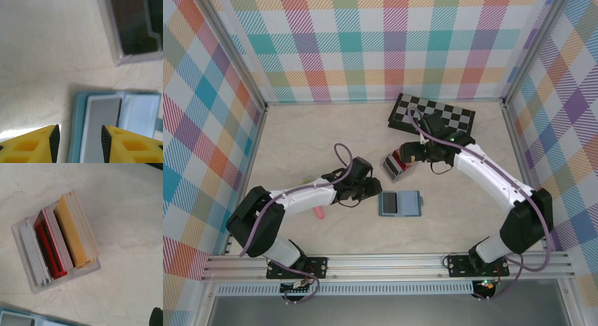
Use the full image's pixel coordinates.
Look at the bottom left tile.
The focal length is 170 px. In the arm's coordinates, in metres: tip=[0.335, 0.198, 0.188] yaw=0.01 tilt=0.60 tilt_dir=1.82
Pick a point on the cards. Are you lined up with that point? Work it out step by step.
Cards: at (58, 249)
Going straight down, the gripper lands at: (85, 291)
Offset right in the image ≈ -0.028 m
Offset up in the image ≈ 0.058 m
Image right, in the arm's axes = (cos(yaw), sin(yaw)) = (cos(0.01), sin(0.01)) = (1.000, 0.010)
Image up, in the arm's axes = (-sin(yaw), cos(yaw)) = (-0.010, 1.000)
Move = offset right * image right + offset up * image up = -0.028 * (1.000, 0.010) + 0.058 * (-0.010, 1.000) = (-0.029, 0.058) m
Target = tip + move = (0.335, 0.198) + (-0.029, 0.058) = (0.306, 0.256) m
Distance to move = sqrt((-0.029)^2 + 0.058^2) = 0.065 m
Lined up (within 0.02 m)? 0.065 >= 0.02, so no
